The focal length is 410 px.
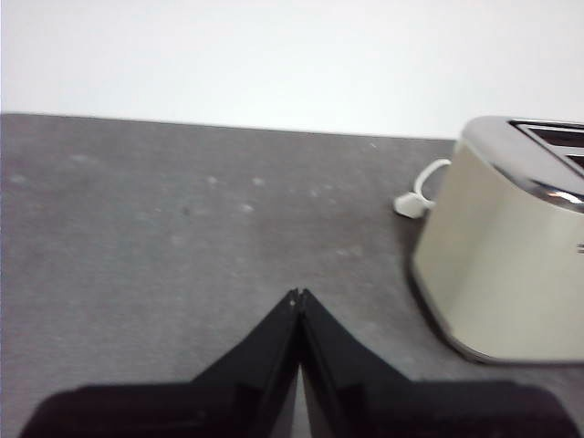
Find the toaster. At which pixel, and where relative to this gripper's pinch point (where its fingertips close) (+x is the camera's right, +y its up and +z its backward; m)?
(501, 255), offset (0.150, 0.003, -0.188)

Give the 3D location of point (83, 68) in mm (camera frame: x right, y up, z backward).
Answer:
(-345, 242, -666)

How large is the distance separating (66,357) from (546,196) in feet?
1.223

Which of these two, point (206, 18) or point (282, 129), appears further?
point (282, 129)

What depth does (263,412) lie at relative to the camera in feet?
0.244

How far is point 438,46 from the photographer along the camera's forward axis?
711 millimetres

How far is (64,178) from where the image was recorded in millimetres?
541

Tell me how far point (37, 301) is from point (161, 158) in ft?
0.974

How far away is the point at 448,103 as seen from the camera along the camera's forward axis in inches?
30.45

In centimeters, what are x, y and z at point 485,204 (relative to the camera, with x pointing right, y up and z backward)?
(14.3, 1.1, -31.8)

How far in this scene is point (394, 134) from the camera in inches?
31.39

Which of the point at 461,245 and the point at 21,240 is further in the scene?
the point at 21,240

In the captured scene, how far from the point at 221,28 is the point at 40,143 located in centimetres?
32.2

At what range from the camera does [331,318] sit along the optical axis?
0.347ft

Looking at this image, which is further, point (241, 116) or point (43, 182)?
point (241, 116)

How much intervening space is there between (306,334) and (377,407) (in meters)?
0.052

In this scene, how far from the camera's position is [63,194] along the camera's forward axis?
51.2 centimetres

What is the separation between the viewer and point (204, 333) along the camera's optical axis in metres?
0.366
